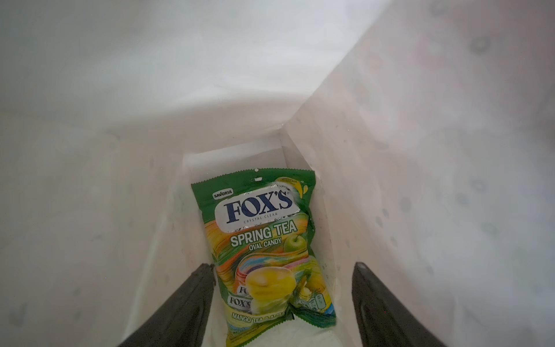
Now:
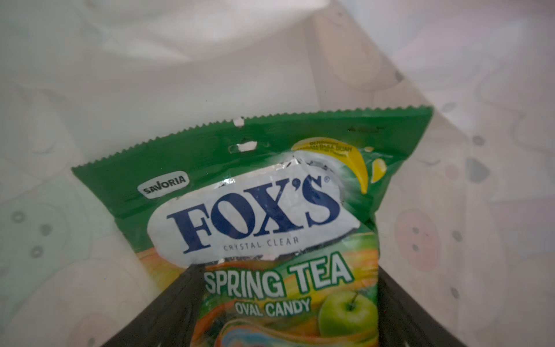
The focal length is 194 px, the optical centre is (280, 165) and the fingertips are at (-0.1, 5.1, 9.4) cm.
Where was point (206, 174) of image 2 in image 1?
[240, 189]
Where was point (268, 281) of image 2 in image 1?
[265, 231]
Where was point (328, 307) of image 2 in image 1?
[287, 241]
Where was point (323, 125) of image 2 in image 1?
[285, 173]
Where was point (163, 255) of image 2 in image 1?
[218, 223]
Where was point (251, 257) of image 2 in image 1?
[257, 224]
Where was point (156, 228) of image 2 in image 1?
[218, 210]
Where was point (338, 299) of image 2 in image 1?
[291, 237]
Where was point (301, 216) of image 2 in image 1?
[278, 205]
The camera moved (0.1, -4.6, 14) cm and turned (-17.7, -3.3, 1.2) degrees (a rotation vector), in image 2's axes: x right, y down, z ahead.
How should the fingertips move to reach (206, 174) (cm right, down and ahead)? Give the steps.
Match in image 1: (240, 189)
Lens distortion: small
With the camera's turn undone = (240, 189) rotated by (17.7, 3.3, -1.2) degrees = (251, 129)
Disparity in x = 251 - 206 = 45 px
Pixels from centre = 251 - 280 = -29 px
Depth = (focal length * move right - pixels from centre * move ahead) / disparity = (194 * 0.1 - (-29) * 14) / 45 = (19.4 - (-406)) / 45 = 425.4 / 45 = 9.5 cm
Right of the camera = (x - centre x) * depth / focal length = (206 - 280) * 9.5 / 194 = -3.6 cm
Down from the camera = (y - centre y) * depth / focal length = (174 - 165) * 9.5 / 194 = 0.4 cm
Offset = (right, down, depth) - fingertips = (-3.6, 0.4, 9.5) - (-0.1, 5.1, 9.4) = (-3.5, -4.7, 0.1) cm
Between the fingers? no
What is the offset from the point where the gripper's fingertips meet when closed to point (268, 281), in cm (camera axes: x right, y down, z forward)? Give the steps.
Match in image 1: (265, 231)
Lens distortion: small
With the camera's turn undone = (265, 231) rotated by (17.7, 3.3, -1.2) degrees = (277, 169)
Disparity in y = 169 - 281 = -112 px
Pixels from centre = 169 - 165 = 4 px
Depth = (focal length * move down - pixels from centre * move ahead) / disparity = (194 * (-4.6) - 4 * 14) / (-112) = (-892.4 - 56) / (-112) = -948.4 / (-112) = 8.5 cm
Right of the camera ≈ -0.5 cm
Down from the camera ≈ 4.8 cm
Offset = (right, down, depth) - fingertips = (-0.5, 4.8, 8.5) - (-0.1, 5.1, 9.4) = (-0.4, -0.3, -0.9) cm
Between the fingers? yes
